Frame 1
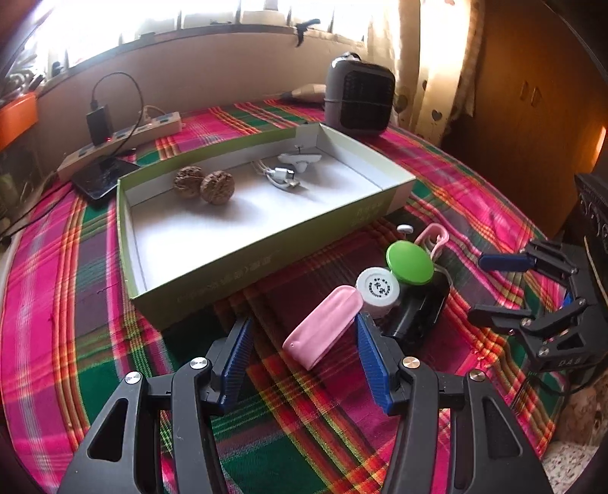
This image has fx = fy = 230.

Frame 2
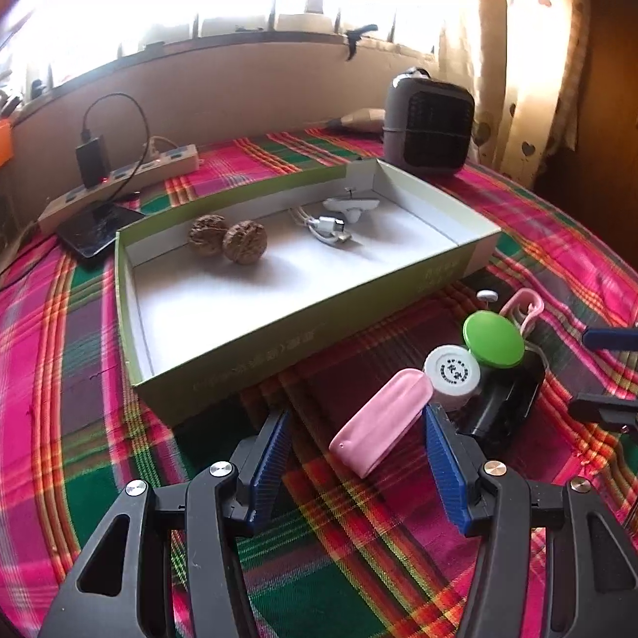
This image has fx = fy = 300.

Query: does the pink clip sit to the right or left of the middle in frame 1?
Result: right
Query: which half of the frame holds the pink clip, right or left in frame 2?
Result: right
